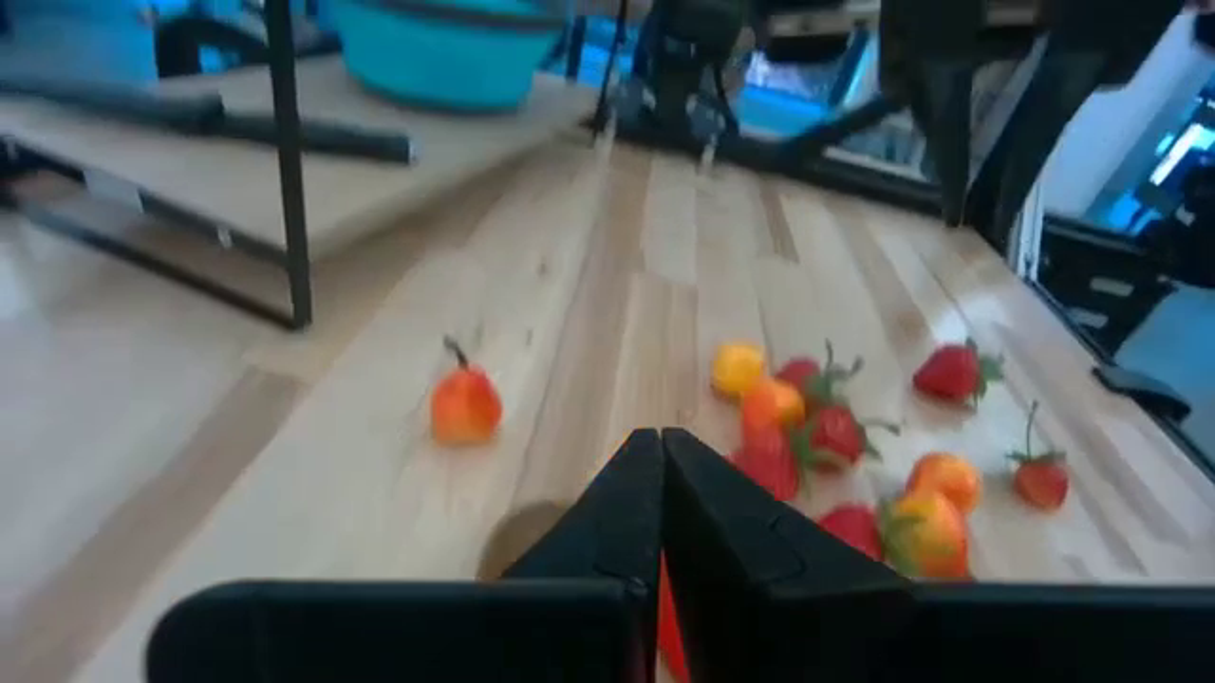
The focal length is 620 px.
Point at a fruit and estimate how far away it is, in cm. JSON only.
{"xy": [466, 405], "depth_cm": 25.4}
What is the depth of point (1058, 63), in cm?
19.5
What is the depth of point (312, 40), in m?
0.582
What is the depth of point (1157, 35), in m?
0.190
